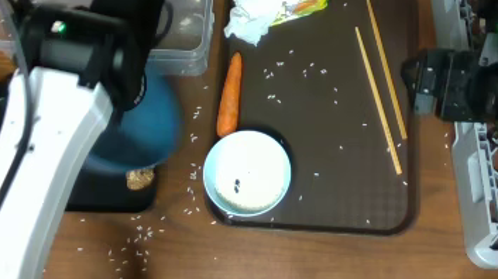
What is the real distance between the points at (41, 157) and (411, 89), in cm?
37.5
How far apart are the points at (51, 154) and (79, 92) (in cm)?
4.8
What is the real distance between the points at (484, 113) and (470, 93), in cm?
2.5
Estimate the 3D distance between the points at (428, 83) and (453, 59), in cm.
3.6
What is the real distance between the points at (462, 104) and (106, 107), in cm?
32.8
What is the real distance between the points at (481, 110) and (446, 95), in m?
0.04
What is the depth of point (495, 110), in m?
0.57
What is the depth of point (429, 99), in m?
0.63
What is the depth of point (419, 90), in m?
0.62
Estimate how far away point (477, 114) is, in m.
0.60
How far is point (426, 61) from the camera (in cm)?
60.9
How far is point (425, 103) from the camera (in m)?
0.63
